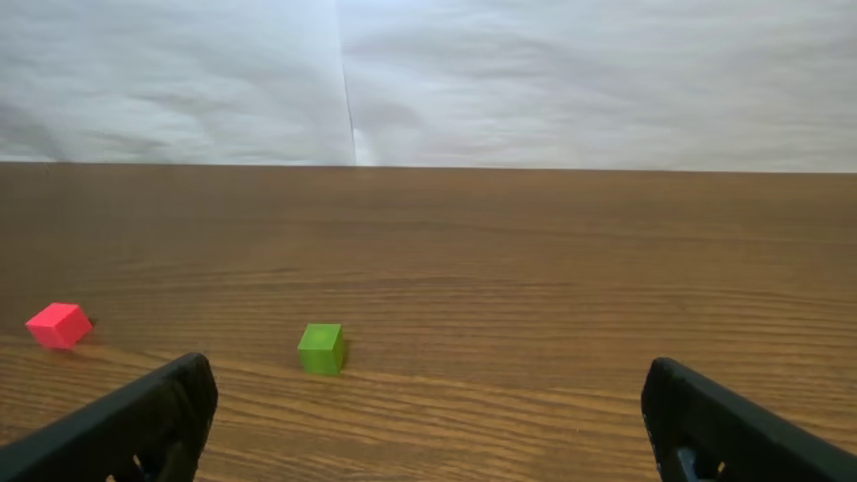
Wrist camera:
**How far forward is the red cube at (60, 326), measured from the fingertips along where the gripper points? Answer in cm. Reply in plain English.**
To be level with the red cube at (60, 326), the gripper must still advance 20.6 cm.

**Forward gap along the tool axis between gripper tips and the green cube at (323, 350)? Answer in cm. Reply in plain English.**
Moving straight along its axis, the tool tip reaches the level of the green cube at (323, 350) after 17.0 cm.

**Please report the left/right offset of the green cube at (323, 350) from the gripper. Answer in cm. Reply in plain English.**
The lateral offset of the green cube at (323, 350) from the gripper fingertips is 7.9 cm left.

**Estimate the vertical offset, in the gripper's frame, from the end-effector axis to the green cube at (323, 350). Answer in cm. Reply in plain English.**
In the tool frame, the vertical correction needed to align with the green cube at (323, 350) is 14.4 cm down.

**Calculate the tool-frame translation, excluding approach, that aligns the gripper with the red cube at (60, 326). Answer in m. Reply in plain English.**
To line the gripper up with the red cube at (60, 326) in its own frame, it should move 0.306 m left and 0.155 m down.

